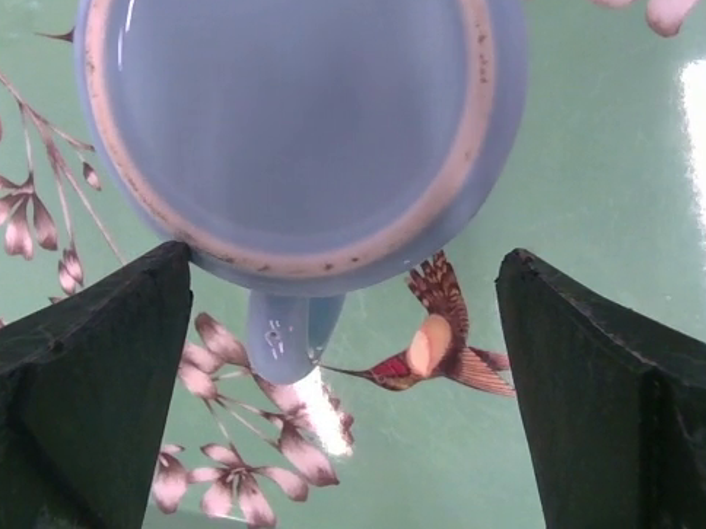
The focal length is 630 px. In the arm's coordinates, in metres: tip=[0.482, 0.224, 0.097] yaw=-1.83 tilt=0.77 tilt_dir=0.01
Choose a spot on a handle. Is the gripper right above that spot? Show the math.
Handle: pixel (292, 321)
Spot straight below the gripper: (342, 263)
Gap right in the image: about -0.013 m
Gap up in the image: about -0.017 m
Image right, in the arm's axes = (cos(yaw), sin(yaw)) = (cos(-1.83), sin(-1.83)) = (-0.256, -0.967)
Image up, in the arm's axes = (-sin(yaw), cos(yaw)) = (0.967, -0.256)
Move = gap right * image right + gap up * image up = -0.013 * (-0.256, -0.967) + (-0.017) * (0.967, -0.256) = (-0.013, 0.017) m
Goal = tip + move = (0.482, 0.224) + (-0.013, 0.017) = (0.469, 0.241) m
Distance to move = sqrt((-0.013)^2 + 0.017^2) = 0.021 m
Lined up (within 0.02 m)? 0.021 >= 0.02, so no
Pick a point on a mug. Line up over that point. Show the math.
Mug: pixel (301, 26)
Spot straight below the gripper: (342, 263)
Gap right in the image: about -0.006 m
Gap up in the image: about 0.053 m
Image right, in the arm's axes = (cos(yaw), sin(yaw)) = (cos(-1.83), sin(-1.83)) = (-0.256, -0.967)
Image up, in the arm's axes = (-sin(yaw), cos(yaw)) = (0.967, -0.256)
Move = gap right * image right + gap up * image up = -0.006 * (-0.256, -0.967) + 0.053 * (0.967, -0.256) = (0.053, -0.008) m
Goal = tip + move = (0.482, 0.224) + (0.053, -0.008) = (0.535, 0.216) m
Distance to move = sqrt(0.053^2 + (-0.008)^2) = 0.054 m
Lined up before the move (within 0.02 m)? 0.054 >= 0.02, so no
